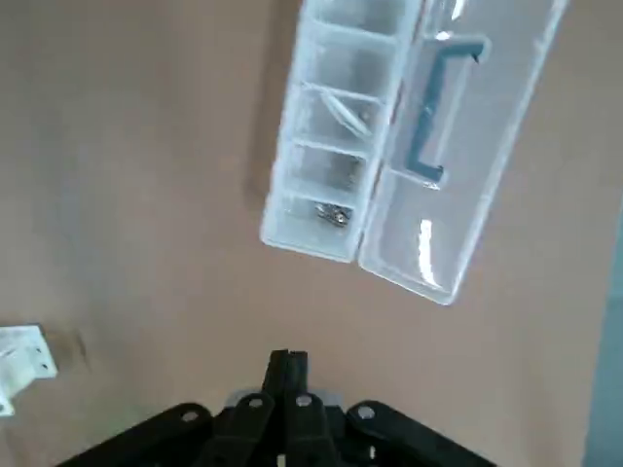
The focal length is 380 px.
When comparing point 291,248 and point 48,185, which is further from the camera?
point 48,185

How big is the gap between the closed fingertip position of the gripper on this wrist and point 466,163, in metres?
0.281

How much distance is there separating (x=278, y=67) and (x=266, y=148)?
100mm

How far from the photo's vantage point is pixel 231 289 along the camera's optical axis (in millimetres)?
567

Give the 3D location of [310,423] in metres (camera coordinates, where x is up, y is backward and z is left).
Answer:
(-0.049, -0.098, 0.001)

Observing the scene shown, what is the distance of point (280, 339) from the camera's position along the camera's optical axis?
58.4cm

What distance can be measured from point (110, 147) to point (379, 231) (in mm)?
387

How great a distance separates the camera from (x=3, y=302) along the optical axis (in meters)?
0.627

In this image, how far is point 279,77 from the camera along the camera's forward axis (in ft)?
1.524

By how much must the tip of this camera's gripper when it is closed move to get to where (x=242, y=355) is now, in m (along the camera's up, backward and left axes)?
(-0.138, -0.447, 0.103)

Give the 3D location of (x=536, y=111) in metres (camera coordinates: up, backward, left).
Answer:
(0.146, -0.442, -0.265)

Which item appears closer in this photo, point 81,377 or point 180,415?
point 180,415

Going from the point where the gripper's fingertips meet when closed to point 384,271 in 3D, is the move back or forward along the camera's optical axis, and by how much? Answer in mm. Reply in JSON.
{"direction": "forward", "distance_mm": 271}

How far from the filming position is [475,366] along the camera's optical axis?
557 millimetres

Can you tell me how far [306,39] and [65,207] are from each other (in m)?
0.437

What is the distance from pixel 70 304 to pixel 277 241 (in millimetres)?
416

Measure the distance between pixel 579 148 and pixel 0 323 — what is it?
91.3cm

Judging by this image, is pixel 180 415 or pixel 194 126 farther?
pixel 194 126

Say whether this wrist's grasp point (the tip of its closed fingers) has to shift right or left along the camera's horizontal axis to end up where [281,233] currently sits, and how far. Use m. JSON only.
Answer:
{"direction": "left", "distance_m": 0.027}

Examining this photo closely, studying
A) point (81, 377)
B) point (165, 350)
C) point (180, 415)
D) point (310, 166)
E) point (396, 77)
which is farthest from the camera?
point (81, 377)

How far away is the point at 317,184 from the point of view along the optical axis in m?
0.464

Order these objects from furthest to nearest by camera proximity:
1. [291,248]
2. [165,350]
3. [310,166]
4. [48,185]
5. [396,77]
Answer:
[165,350] → [48,185] → [310,166] → [291,248] → [396,77]

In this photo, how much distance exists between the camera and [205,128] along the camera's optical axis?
0.497 meters

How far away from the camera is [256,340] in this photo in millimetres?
590

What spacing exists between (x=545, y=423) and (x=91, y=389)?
0.755 m

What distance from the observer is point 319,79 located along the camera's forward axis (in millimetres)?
454

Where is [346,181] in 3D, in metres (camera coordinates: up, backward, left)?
(0.069, -0.481, -0.042)
